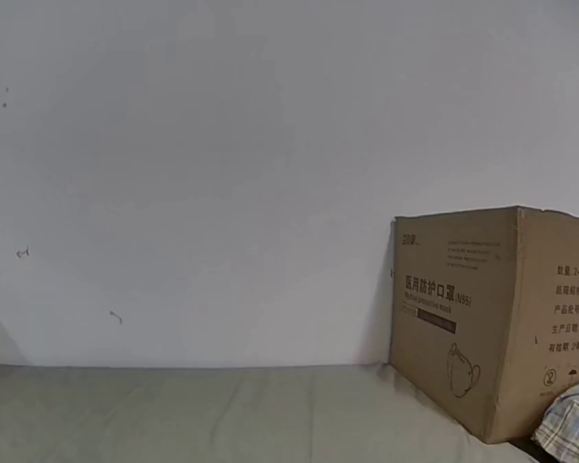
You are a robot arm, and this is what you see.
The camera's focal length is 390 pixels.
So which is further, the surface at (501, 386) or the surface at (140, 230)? the surface at (140, 230)
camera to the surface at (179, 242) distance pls 1.184 m
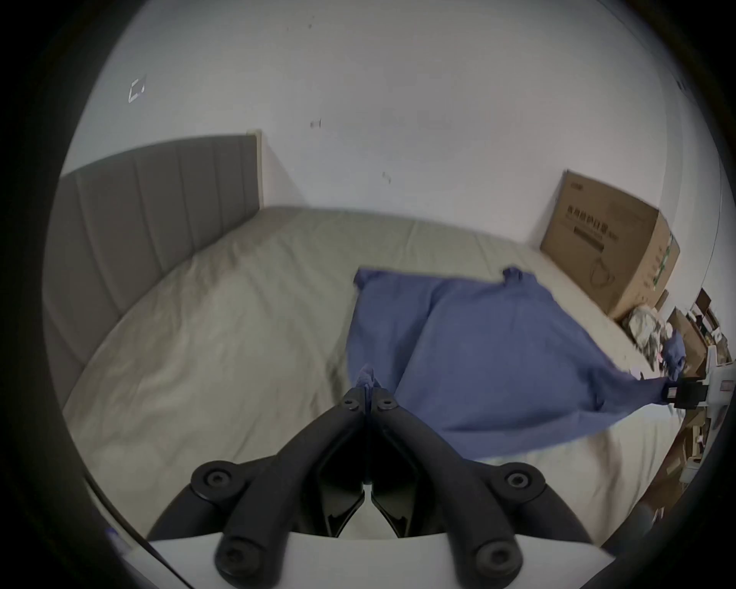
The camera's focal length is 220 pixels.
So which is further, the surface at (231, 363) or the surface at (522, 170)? the surface at (522, 170)
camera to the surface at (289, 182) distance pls 0.889 m
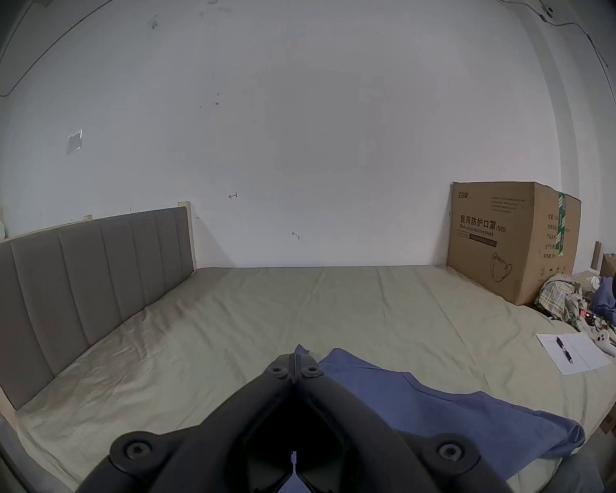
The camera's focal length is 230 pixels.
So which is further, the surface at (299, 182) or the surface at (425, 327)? the surface at (299, 182)
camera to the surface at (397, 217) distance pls 1.198 m
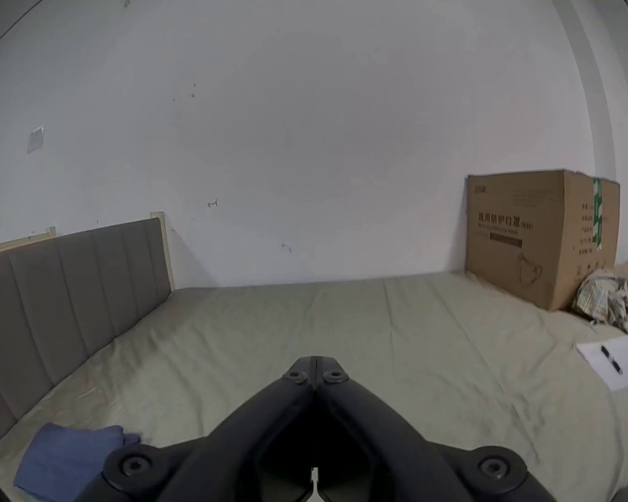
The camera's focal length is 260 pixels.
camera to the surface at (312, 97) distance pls 1.050 m
